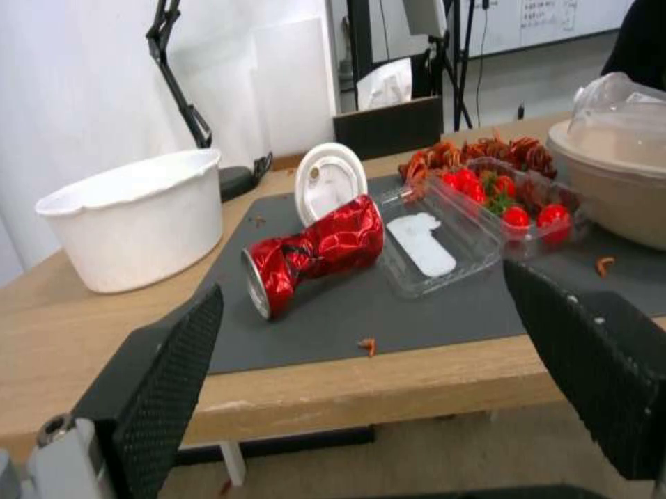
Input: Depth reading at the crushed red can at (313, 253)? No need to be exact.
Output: 303 mm.
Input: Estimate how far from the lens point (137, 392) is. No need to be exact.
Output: 74 mm.
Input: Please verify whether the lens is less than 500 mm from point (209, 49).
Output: Nope.
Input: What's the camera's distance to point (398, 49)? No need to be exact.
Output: 2423 mm.
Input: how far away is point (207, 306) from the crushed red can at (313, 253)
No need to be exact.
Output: 197 mm.
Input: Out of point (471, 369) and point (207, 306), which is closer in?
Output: Point (207, 306).
